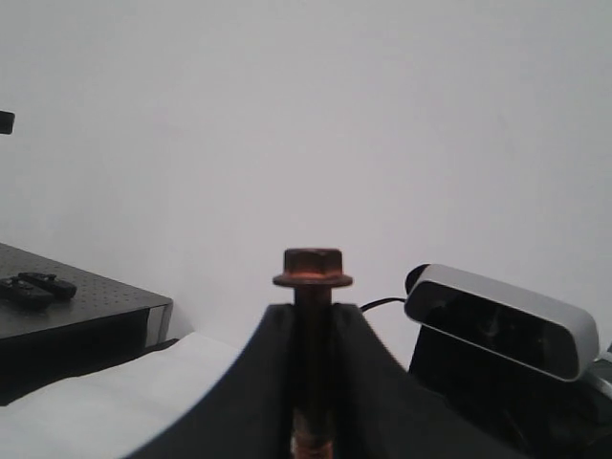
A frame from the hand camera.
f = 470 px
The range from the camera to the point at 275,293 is 782 millimeters.
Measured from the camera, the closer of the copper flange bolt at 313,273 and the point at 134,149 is the copper flange bolt at 313,273.
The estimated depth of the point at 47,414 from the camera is 506 millimeters.
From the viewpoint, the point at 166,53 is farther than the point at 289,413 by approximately 759 millimeters.
